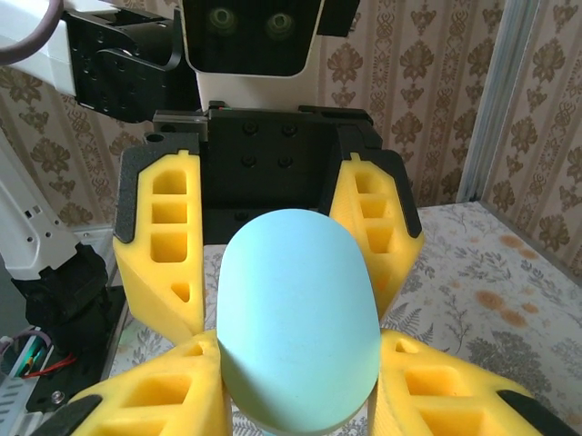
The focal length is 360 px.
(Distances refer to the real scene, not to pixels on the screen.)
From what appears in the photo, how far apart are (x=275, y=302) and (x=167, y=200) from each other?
0.05 m

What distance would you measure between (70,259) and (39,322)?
0.275 ft

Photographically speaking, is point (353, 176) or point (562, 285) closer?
point (353, 176)

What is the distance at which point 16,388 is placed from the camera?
0.43 meters

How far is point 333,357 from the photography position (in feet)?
0.26

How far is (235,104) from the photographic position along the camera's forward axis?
15.5 cm

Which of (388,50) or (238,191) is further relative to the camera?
(388,50)

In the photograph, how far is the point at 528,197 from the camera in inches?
27.54

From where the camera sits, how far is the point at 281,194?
16.6 cm

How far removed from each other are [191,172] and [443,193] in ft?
2.74

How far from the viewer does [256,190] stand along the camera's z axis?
0.16 m

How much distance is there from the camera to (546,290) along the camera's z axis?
552 mm

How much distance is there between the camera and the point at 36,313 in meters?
0.40

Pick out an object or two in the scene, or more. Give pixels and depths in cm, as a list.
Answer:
- case (299, 318): 8.3 cm

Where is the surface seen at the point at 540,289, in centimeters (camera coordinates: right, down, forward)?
(39.0, 11.3, 55.5)

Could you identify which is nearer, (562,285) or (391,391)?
(391,391)

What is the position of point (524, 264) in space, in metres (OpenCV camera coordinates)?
(0.398, 0.081, 0.606)

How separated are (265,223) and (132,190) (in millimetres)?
46
